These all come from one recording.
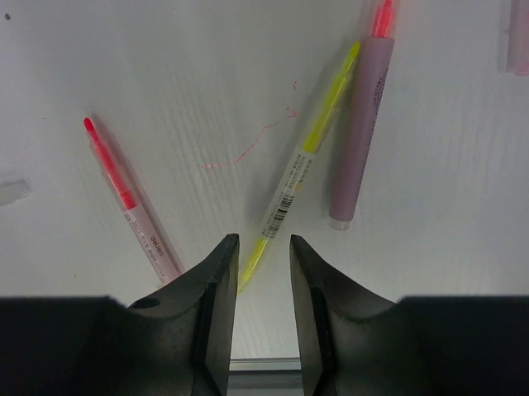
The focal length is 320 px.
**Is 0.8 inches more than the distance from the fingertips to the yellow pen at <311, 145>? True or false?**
false

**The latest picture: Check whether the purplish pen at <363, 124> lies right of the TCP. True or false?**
true

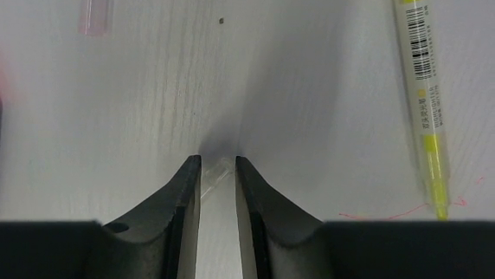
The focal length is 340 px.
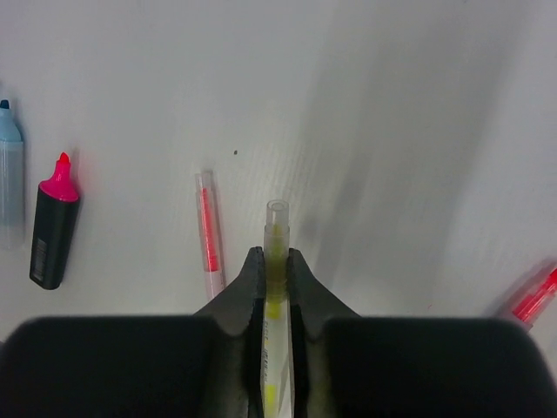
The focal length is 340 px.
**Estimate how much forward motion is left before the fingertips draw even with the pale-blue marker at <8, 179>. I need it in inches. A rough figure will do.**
3 inches

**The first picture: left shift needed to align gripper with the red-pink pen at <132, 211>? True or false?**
true

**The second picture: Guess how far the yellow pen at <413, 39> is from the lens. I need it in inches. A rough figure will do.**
5 inches

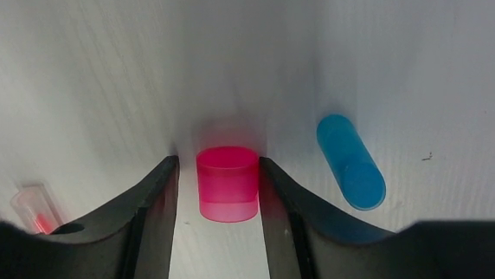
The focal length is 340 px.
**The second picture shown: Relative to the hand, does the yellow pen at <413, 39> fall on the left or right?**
right

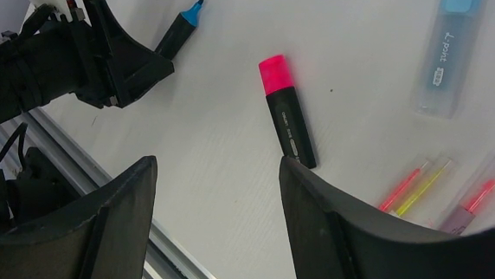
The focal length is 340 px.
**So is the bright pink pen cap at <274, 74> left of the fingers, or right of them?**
right

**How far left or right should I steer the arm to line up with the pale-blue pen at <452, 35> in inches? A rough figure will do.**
6 inches to the right

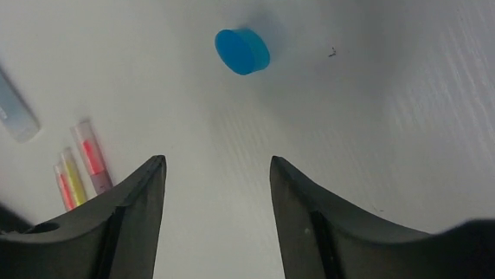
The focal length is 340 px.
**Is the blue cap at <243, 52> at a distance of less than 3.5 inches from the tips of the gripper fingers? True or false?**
true

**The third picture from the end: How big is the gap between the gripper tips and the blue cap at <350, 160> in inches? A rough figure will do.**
2 inches

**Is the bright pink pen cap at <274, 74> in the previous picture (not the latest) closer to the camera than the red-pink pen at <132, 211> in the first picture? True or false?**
false

